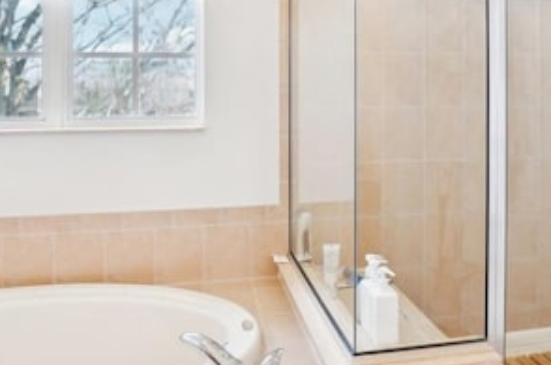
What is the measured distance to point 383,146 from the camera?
1600 millimetres

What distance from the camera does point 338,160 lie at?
175cm

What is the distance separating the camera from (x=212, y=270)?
8.07ft

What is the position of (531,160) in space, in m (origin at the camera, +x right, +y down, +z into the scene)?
(0.81, -0.07, 1.70)

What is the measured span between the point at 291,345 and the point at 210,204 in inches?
30.7

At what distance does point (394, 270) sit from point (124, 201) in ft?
4.03

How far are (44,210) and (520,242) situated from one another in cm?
179

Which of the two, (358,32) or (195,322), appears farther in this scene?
(195,322)

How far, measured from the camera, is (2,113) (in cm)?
237

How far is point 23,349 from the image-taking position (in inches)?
85.6

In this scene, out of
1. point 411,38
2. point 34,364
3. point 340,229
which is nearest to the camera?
point 411,38

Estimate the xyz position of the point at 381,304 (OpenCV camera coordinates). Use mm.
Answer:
(302, 334, 1596)

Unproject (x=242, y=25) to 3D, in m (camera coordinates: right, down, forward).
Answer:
(-0.13, -0.67, 2.33)

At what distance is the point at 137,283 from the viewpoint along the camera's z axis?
2438 mm

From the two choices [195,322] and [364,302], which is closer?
[364,302]

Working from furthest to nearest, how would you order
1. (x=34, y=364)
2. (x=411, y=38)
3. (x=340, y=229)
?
(x=34, y=364)
(x=340, y=229)
(x=411, y=38)

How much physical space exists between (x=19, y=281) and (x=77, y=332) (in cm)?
37

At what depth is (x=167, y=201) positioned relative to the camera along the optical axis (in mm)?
2412

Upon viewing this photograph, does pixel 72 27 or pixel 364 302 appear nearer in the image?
pixel 364 302

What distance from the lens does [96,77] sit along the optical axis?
240 cm

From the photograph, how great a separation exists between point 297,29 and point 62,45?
0.96m

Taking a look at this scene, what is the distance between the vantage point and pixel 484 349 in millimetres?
1569

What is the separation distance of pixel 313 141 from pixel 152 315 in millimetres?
865
